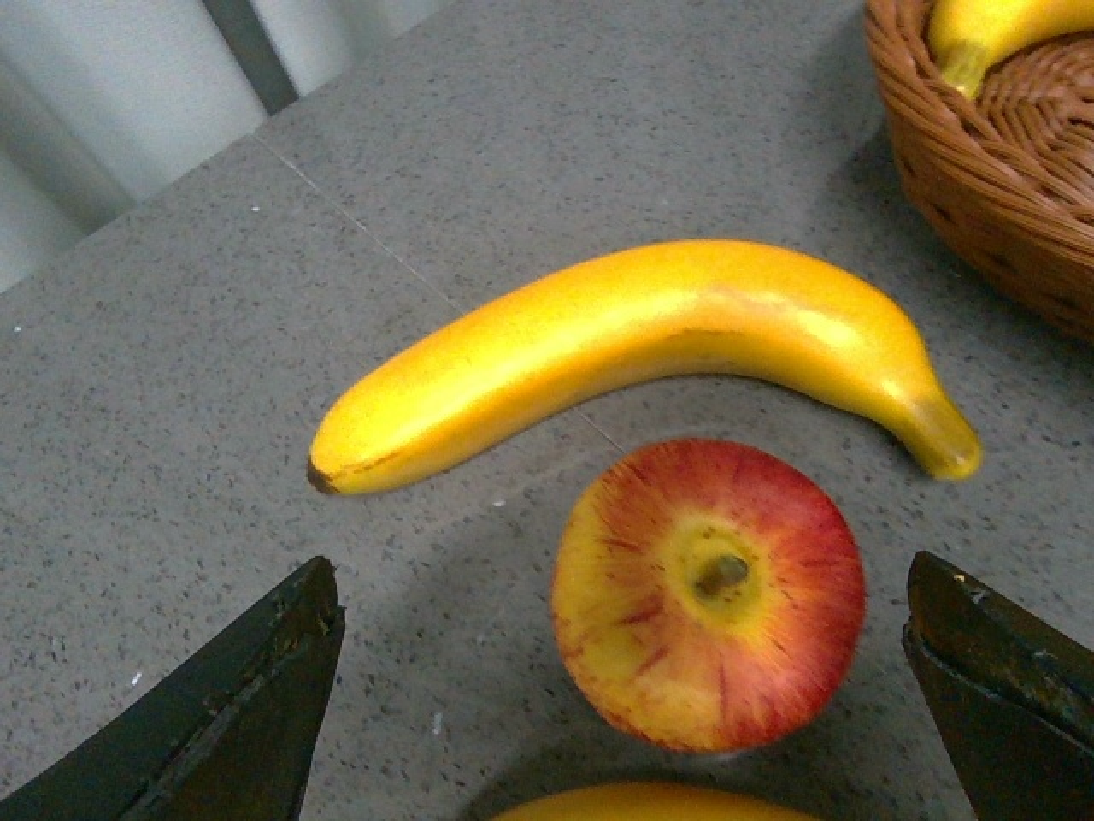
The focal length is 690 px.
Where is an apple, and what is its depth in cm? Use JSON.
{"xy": [708, 585], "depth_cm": 13.5}
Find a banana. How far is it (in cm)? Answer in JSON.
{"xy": [693, 307], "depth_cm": 19.6}
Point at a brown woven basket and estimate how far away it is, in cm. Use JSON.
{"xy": [997, 170], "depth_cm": 17.4}
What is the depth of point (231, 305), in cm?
27.7
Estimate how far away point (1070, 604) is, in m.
0.18
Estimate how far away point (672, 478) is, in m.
0.14
